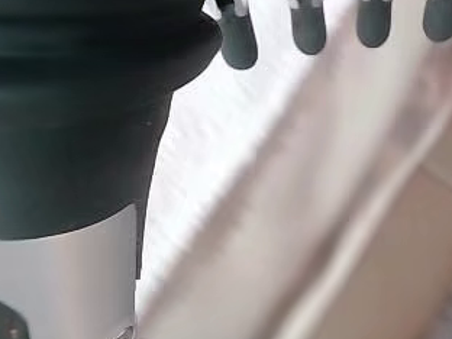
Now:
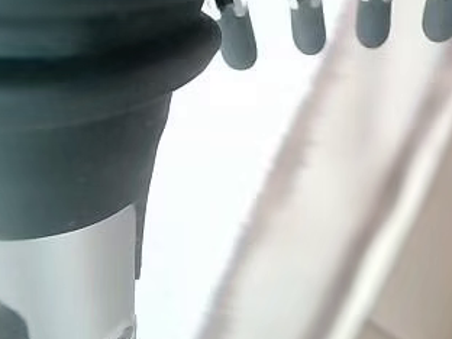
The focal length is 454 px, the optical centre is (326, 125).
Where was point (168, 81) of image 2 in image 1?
on the gripper
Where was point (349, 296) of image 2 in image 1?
out of view
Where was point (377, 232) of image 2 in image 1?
[302, 298]
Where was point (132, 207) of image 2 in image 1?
on the gripper
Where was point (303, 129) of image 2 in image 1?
[239, 192]
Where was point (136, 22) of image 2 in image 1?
on the gripper
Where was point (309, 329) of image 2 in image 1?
out of view
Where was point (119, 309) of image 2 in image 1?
on the gripper
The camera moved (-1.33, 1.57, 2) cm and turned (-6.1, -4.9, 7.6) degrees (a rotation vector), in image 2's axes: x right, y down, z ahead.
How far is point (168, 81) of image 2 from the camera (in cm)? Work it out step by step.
Same point in image 1: it moves with the camera, so can't triangulate
Depth by eye ≈ 6.1 cm
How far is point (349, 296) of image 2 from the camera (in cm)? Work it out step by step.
Same point in image 1: out of view, so can't triangulate
Depth by eye ≈ 40.6 cm
